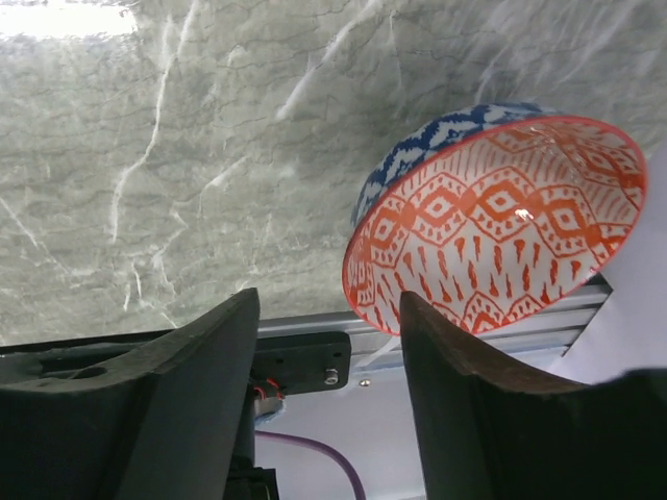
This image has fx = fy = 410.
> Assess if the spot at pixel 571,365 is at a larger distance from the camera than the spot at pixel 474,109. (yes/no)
Yes
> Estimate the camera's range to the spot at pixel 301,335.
279 mm
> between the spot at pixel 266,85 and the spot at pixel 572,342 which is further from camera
The spot at pixel 572,342
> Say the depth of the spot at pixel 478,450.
61 mm
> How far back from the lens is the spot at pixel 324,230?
214 mm
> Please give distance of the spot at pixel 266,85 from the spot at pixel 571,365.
344 mm
